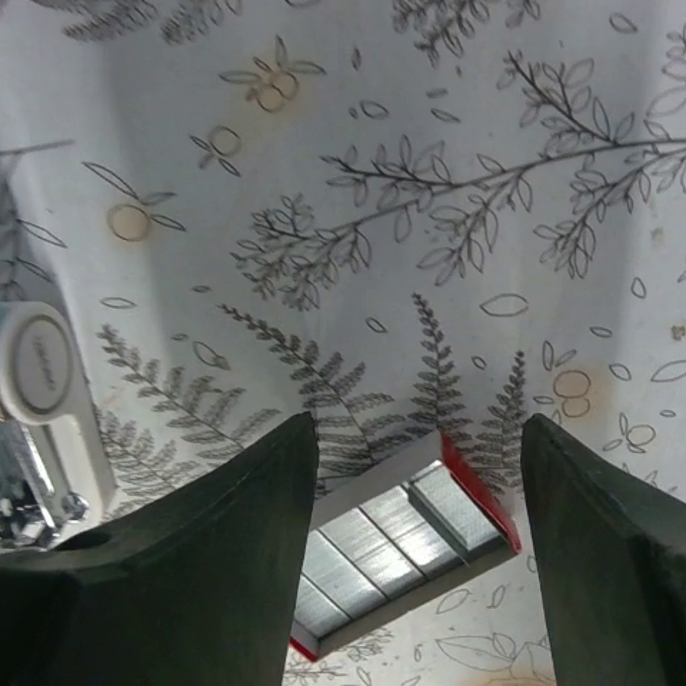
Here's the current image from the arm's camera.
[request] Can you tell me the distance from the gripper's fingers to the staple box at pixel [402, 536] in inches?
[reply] 1.2 inches.
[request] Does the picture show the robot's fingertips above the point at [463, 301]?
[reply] No.
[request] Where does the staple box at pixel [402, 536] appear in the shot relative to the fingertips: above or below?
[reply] Below.
